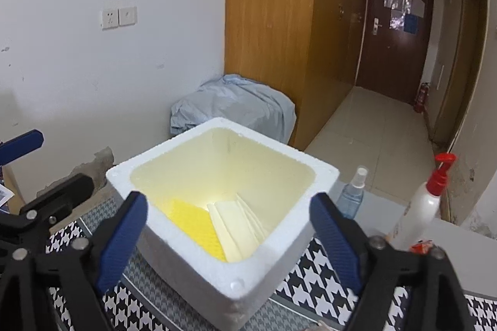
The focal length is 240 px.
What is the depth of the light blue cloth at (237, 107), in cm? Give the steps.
Physical size ~ 70.2 cm
Edges: (174, 103), (295, 111)
Apparent size = sqrt((295 - 174)**2 + (111 - 103)**2) = 121 px
Distance = focal length * physical size / apparent size = 240 * 70.2 / 121 = 139.2 cm
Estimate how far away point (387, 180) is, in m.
1.487
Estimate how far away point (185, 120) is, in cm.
125.5
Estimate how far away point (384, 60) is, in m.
2.855
